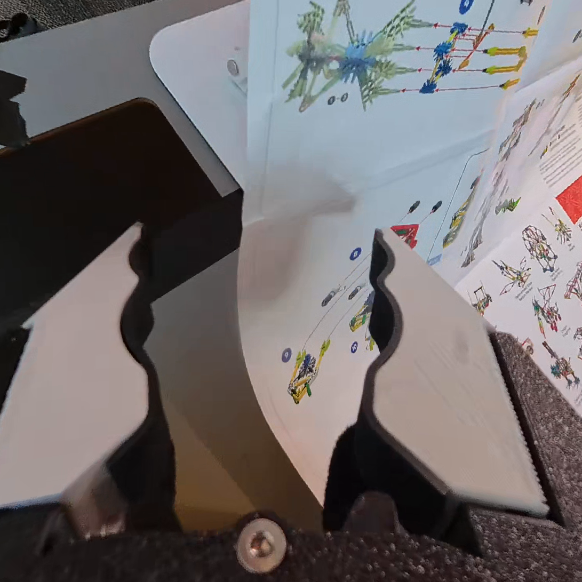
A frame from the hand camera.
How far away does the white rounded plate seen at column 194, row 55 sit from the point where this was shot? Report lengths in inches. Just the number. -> 11.5
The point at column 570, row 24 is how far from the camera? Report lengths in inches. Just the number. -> 9.0
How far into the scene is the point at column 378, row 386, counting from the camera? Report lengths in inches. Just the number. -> 3.2
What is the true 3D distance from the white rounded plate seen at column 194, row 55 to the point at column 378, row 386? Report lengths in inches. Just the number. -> 11.5
